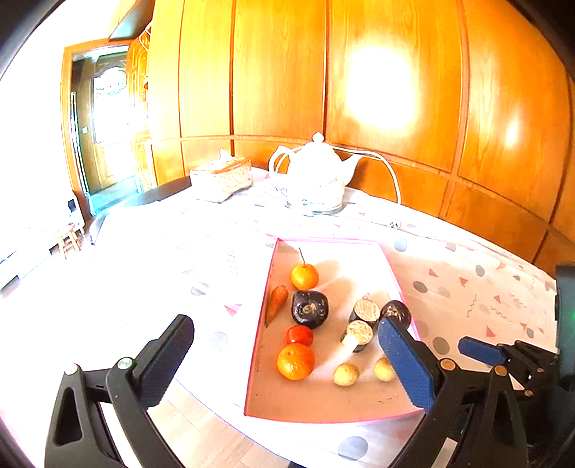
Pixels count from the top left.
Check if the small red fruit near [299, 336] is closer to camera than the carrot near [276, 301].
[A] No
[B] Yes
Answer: B
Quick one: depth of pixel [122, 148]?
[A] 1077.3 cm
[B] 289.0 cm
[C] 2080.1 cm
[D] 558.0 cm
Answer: B
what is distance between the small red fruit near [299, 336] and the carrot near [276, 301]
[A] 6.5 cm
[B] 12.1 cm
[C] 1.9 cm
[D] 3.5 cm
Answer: A
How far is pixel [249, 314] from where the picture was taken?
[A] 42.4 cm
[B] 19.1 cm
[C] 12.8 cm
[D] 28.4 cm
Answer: D
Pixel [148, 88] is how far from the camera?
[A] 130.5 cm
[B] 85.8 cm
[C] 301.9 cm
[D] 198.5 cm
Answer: B
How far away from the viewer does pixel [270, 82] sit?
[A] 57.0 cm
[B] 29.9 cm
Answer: A
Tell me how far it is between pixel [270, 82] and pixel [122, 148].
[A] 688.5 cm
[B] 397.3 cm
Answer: B
